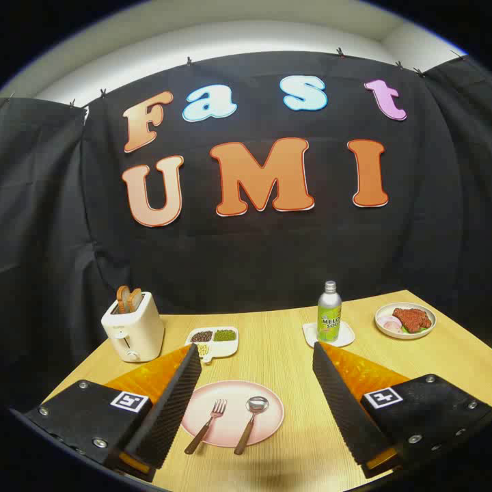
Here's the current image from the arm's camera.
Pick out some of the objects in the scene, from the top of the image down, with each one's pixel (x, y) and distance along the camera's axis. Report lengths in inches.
1. colorful letter sign: [214, 100]; 27.4 in
2. colorful letter sign: [139, 116]; 28.5 in
3. colorful letter sign: [367, 153]; 28.0 in
4. colorful letter sign: [284, 165]; 29.4 in
5. colorful letter sign: [134, 177]; 31.3 in
6. green bottle: [329, 303]; 19.9 in
7. red meat: [414, 320]; 19.9 in
8. white toaster: [137, 335]; 18.4 in
9. white divided dish: [346, 335]; 21.7 in
10. white divided dish: [216, 349]; 21.6 in
11. spoon: [257, 404]; 13.4 in

